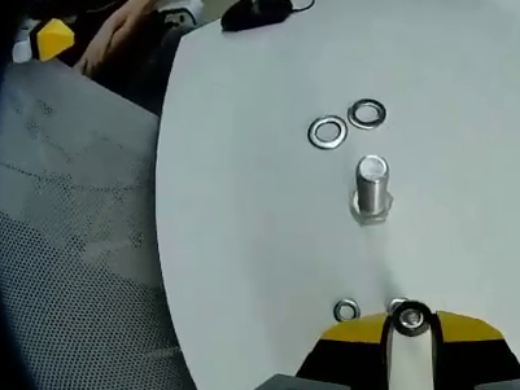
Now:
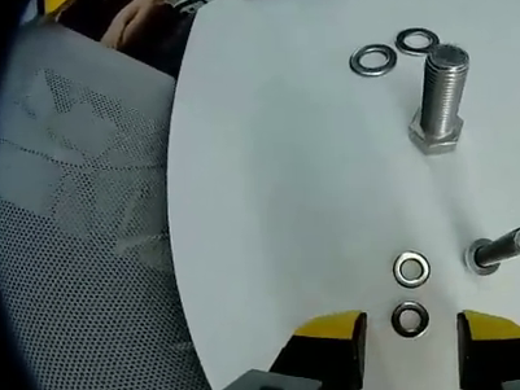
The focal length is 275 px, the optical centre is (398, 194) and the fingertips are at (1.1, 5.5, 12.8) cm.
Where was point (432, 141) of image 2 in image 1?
[367, 217]
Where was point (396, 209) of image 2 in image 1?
[337, 266]
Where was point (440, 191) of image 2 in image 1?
[371, 254]
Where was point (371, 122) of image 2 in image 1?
[321, 192]
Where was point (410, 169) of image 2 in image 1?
[348, 235]
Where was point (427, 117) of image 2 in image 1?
[362, 198]
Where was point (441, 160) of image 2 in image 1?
[374, 229]
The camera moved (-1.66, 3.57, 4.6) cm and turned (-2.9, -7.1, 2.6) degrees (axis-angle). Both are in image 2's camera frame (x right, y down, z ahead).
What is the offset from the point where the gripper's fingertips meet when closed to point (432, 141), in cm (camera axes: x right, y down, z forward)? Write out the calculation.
Match in image 1: (367, 217)
Lens distortion: small
Without the rotation = (367, 217) rotated by (2.9, 7.1, -2.6) degrees = (402, 204)
Shift in y = 204 - 141 = 63 px
Pixels from centre = 204 - 194 = 10 px
Depth = (focal length * move down - pixels from centre * move ahead) / shift = (275 * 3.57 - 10 * 4.6) / 63 = (981.75 - 46) / 63 = 935.75 / 63 = 14.9 cm
Right of the camera = (x - centre x) * depth / focal length = (432 - 398) * 14.9 / 275 = 1.8 cm
Down from the camera = (y - centre y) * depth / focal length = (141 - 194) * 14.9 / 275 = -2.9 cm
From the fingertips = (right, down, depth) - fingertips = (1.8, -2.9, 14.9) - (1.1, 5.5, 12.8) = (0.7, -8.4, 2.1) cm
If I closed now, would that point be between the fingertips? no
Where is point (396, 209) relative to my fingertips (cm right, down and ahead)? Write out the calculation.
Match in image 1: (337, 266)
Lens distortion: too large to triangulate
Depth ~ 14.7 cm
Right of the camera = (x - centre x) * depth / focal length = (396 - 398) * 14.7 / 275 = -0.1 cm
Down from the camera = (y - centre y) * depth / focal length = (209 - 194) * 14.7 / 275 = 0.8 cm
From the fingertips = (right, down, depth) - fingertips = (-0.1, 0.8, 14.7) - (1.1, 5.5, 12.8) = (-1.2, -4.7, 1.9) cm
If I closed now, would that point be between the fingertips? no
